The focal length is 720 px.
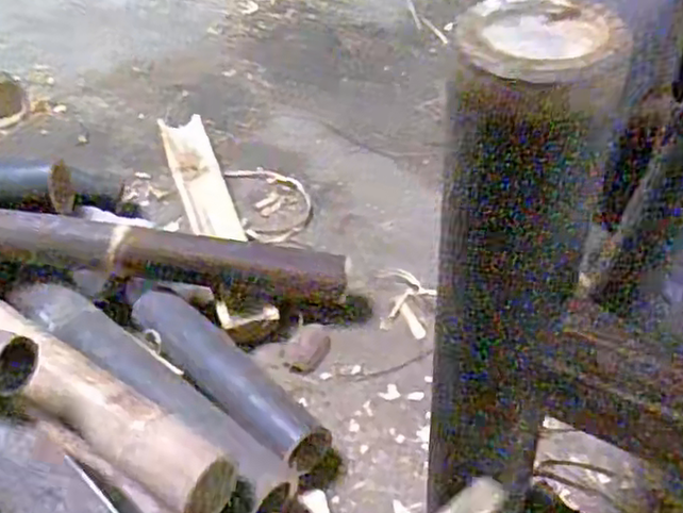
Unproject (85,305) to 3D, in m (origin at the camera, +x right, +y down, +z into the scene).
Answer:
(-0.293, 0.057, 0.821)

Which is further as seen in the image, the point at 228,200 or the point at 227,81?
the point at 227,81

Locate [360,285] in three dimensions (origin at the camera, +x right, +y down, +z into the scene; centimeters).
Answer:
(2.2, 3.4, 83.4)

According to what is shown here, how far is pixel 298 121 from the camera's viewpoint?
3.918 ft

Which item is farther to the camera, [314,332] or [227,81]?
[227,81]

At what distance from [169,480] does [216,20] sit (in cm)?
107.6

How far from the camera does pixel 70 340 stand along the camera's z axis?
2.471ft

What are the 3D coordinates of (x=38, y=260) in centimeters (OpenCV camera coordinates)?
(-36.0, 0.4, 85.2)

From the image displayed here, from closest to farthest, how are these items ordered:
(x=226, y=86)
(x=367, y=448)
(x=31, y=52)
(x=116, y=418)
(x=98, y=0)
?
(x=116, y=418)
(x=367, y=448)
(x=226, y=86)
(x=31, y=52)
(x=98, y=0)

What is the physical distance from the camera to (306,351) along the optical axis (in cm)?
80.3

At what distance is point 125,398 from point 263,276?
250mm

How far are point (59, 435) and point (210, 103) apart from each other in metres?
0.745

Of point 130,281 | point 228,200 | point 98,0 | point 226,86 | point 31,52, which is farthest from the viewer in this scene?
point 98,0

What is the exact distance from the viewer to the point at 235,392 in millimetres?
740

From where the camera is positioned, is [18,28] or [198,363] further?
[18,28]

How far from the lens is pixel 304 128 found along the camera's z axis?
1172 millimetres

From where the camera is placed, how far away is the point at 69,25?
150.6 cm

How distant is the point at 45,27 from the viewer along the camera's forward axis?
1.500 m

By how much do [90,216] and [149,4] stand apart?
77.4 centimetres

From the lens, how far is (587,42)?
28.8 centimetres

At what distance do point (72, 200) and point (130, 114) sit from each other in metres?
0.337

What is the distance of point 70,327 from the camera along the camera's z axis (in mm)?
774

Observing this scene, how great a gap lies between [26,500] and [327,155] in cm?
68.1
